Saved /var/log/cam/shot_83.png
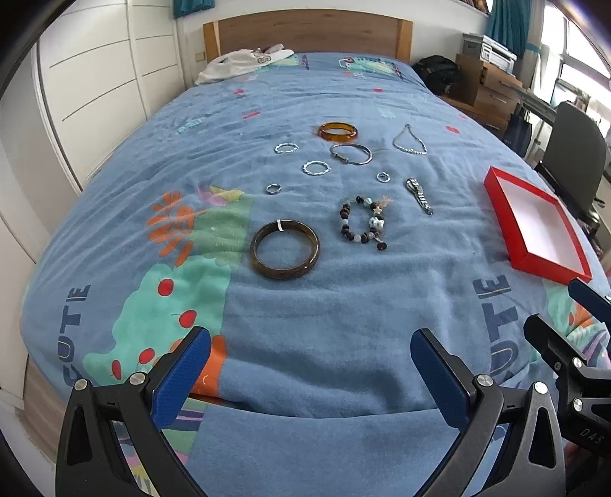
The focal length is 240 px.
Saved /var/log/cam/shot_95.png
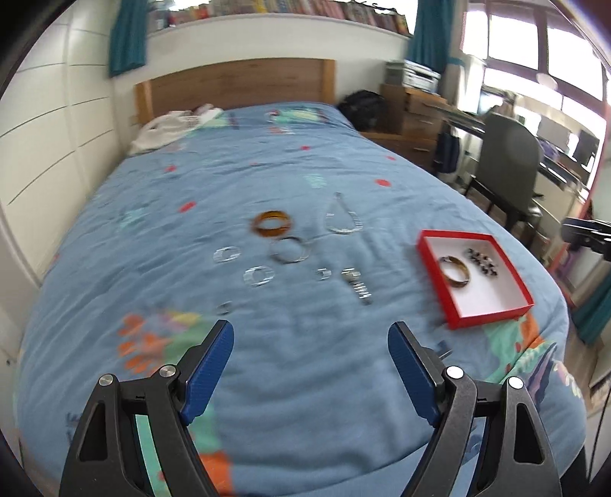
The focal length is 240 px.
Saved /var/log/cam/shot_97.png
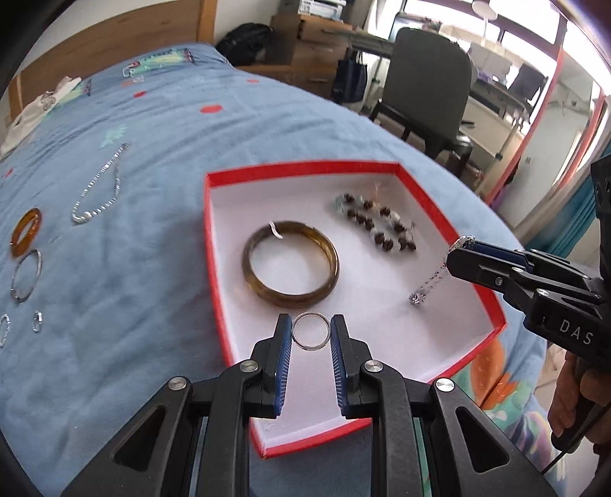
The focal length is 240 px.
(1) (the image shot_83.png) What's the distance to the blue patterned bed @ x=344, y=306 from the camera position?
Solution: about 20.8 centimeters
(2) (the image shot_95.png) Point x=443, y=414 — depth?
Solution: about 5.1 centimeters
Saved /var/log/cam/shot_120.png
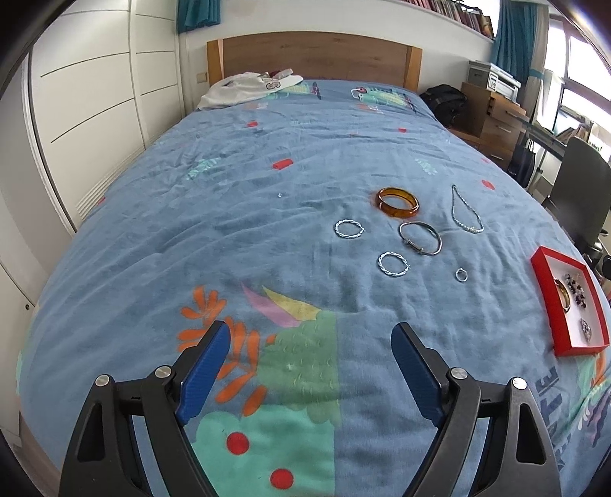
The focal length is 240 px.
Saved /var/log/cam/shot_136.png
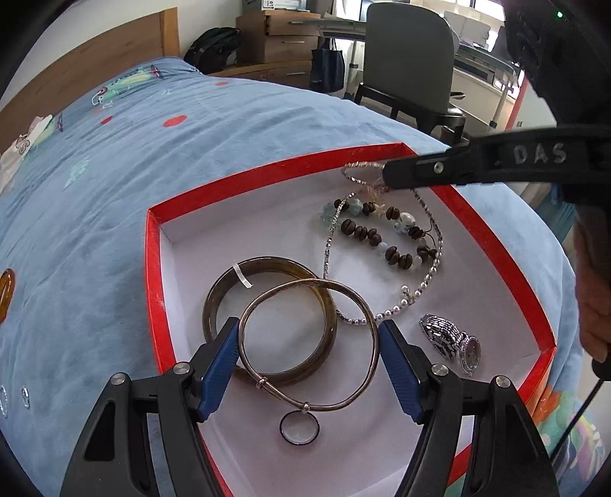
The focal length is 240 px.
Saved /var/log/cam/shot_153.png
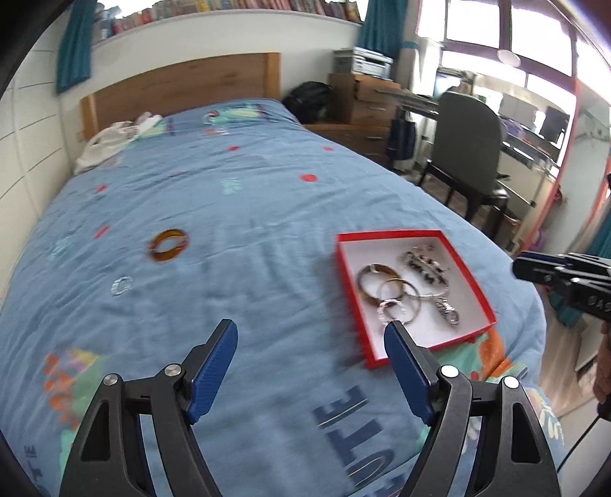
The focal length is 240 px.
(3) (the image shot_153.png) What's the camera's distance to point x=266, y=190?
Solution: about 53.1 centimeters
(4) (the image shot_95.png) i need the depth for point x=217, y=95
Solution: about 132.0 centimeters
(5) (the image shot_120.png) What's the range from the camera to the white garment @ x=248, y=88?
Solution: about 102.0 centimeters
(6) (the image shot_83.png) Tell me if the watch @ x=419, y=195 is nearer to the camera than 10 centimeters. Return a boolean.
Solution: false
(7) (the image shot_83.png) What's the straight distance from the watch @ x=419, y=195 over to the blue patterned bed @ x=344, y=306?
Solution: about 20.3 centimeters
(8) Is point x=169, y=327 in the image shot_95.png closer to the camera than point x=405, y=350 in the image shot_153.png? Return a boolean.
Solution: false
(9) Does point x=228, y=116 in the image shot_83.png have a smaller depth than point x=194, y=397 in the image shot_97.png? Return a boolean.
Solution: false
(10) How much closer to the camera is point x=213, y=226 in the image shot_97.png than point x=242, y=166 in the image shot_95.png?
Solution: 52.6 centimeters
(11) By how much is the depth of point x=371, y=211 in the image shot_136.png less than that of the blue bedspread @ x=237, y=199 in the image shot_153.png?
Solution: 32.4 centimeters
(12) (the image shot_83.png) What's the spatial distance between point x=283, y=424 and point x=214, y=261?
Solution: about 17.8 centimeters
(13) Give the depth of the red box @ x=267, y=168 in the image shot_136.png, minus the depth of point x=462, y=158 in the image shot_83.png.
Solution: -23.6 centimeters
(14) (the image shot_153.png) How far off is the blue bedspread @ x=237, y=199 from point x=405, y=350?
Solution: about 48.8 centimeters
